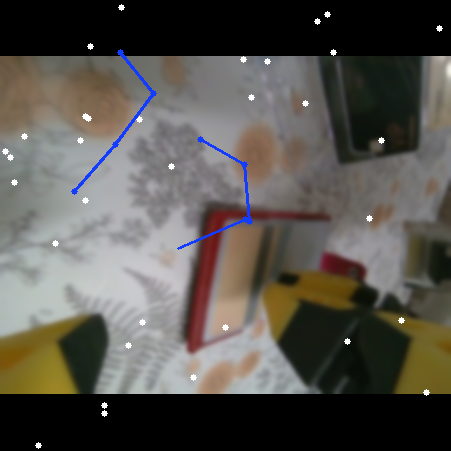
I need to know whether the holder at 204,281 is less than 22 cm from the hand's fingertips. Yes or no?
Yes
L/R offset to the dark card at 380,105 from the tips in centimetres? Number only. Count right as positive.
9.7
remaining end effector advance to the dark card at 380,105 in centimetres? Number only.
12.3
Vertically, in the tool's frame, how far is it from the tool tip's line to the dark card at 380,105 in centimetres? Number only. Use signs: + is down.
-6.5
